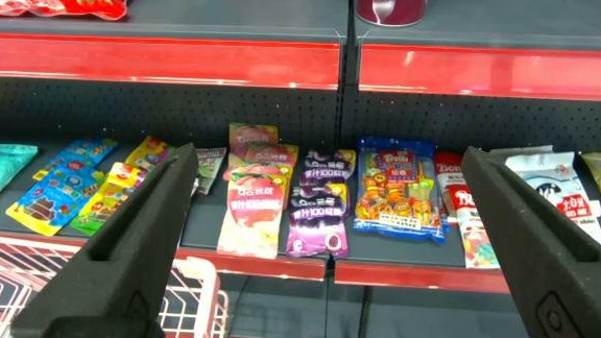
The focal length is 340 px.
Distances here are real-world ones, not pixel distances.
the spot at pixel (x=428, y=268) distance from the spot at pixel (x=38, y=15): 65.8cm.
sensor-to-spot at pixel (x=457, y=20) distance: 34.8cm.
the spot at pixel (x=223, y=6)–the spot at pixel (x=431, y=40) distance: 22.3cm.
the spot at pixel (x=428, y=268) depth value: 59.5cm.
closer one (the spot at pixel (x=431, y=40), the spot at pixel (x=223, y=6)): The spot at pixel (x=431, y=40).
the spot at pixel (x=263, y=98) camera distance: 74.2cm.
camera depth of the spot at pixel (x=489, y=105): 70.3cm.
